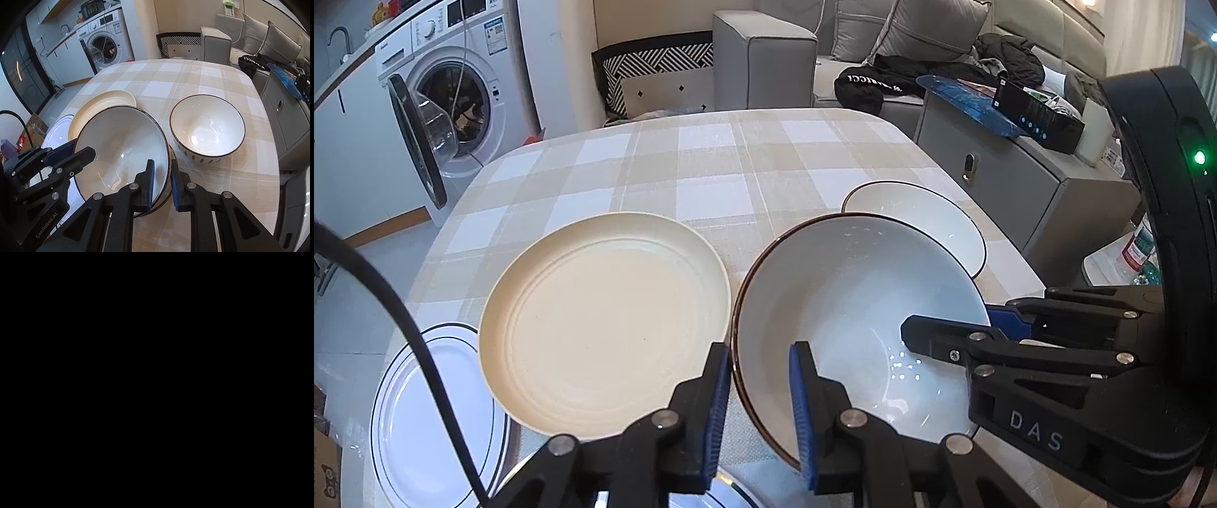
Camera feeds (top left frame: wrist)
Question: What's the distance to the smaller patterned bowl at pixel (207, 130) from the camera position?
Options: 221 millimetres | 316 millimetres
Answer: 221 millimetres

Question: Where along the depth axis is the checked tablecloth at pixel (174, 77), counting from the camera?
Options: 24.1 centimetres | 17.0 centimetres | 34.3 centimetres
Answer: 34.3 centimetres

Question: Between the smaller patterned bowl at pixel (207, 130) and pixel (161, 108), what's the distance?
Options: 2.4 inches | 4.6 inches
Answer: 4.6 inches

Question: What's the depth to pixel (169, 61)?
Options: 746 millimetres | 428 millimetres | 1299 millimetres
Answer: 428 millimetres

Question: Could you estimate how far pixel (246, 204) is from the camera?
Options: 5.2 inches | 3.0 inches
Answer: 5.2 inches

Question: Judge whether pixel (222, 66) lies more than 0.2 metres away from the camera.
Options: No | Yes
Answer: Yes

